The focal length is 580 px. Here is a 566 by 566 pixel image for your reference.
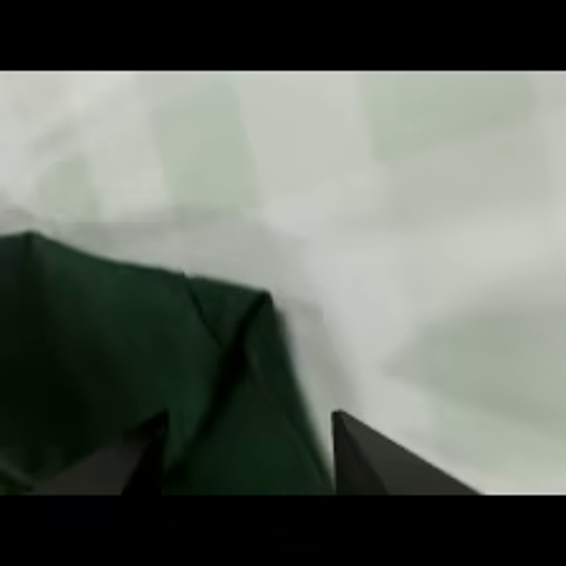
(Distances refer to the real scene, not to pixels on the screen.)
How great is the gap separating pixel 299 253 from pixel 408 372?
45 millimetres

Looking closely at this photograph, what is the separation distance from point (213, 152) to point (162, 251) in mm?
46

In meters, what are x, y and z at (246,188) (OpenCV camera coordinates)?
(0.000, -0.038, 0.175)

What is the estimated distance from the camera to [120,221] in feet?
0.734

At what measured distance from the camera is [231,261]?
0.186 m

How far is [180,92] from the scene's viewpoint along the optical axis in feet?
0.601

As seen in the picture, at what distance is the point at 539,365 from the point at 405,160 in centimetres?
5.6

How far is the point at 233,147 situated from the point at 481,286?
8.3 centimetres

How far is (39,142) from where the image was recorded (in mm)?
249

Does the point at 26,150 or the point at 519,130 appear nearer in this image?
the point at 519,130

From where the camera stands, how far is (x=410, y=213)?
0.141 metres

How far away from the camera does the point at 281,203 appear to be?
0.167 m

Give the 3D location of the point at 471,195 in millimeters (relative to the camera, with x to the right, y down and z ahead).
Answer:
(51, -27, 131)

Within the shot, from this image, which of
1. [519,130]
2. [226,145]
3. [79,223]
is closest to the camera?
[519,130]

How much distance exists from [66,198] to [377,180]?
0.148 meters

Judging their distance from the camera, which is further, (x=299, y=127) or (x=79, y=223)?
(x=79, y=223)

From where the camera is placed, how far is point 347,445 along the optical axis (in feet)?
0.572

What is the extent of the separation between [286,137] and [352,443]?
9.0 centimetres

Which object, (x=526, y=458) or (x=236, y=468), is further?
(x=236, y=468)

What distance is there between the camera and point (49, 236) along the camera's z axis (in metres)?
0.258

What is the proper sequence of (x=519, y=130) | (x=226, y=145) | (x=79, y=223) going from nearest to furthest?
(x=519, y=130) → (x=226, y=145) → (x=79, y=223)

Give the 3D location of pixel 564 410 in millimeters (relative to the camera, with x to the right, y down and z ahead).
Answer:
(70, 21, 128)

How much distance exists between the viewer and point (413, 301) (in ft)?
0.480
